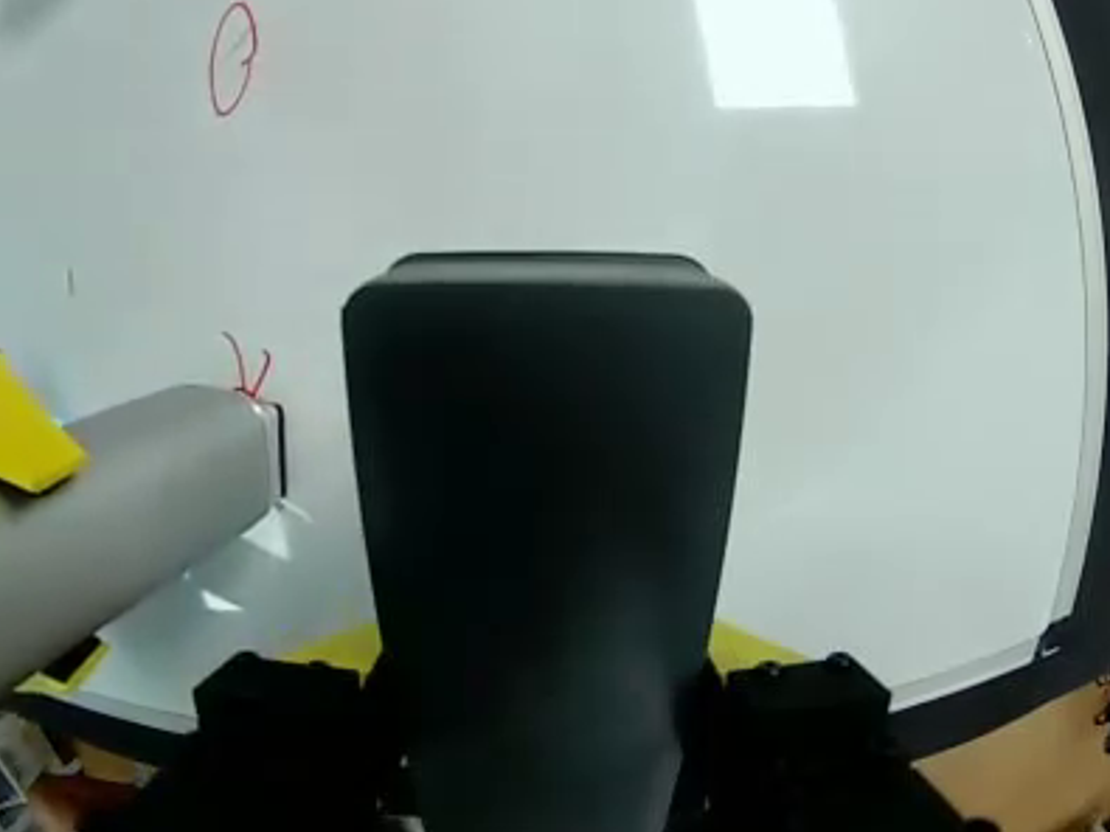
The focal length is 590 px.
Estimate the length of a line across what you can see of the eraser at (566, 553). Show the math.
Actual span ≈ 5.0 cm
Edges: (366, 553), (723, 553)
Span in the image = 723 - 366 = 357 px
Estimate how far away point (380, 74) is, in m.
0.177
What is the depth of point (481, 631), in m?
0.082
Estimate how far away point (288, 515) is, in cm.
21.3
